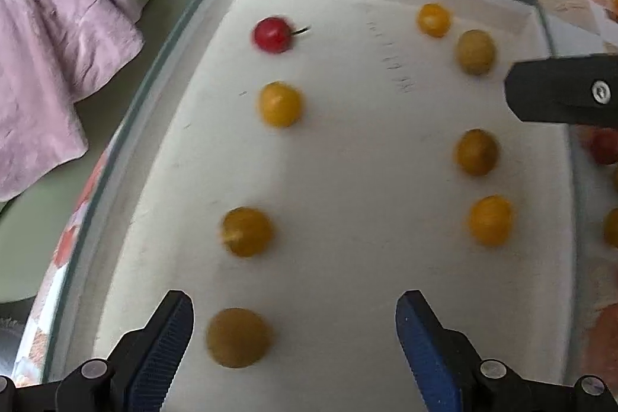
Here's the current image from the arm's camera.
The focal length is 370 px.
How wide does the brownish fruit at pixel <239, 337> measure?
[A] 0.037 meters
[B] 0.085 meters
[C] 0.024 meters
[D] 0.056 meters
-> C
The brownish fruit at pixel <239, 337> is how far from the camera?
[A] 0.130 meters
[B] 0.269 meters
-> A
